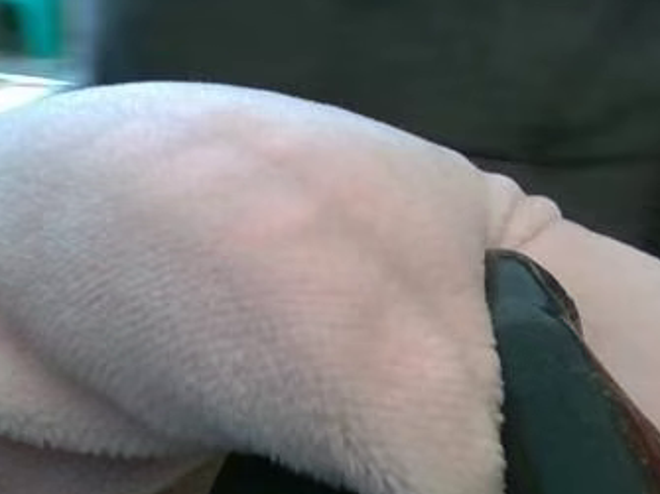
Which of these two is further from the camera: the spot at pixel (194, 437), the spot at pixel (467, 54)?

The spot at pixel (467, 54).

Depth reading at the spot at pixel (355, 250) in centimetres?

6.3 cm.

hey which is further back, the spot at pixel (64, 211) or the spot at pixel (607, 284)

The spot at pixel (607, 284).

I need the actual distance from the spot at pixel (280, 284) to the spot at pixel (64, 211), not the on-screen one. (in centimetres)

2.0 cm.

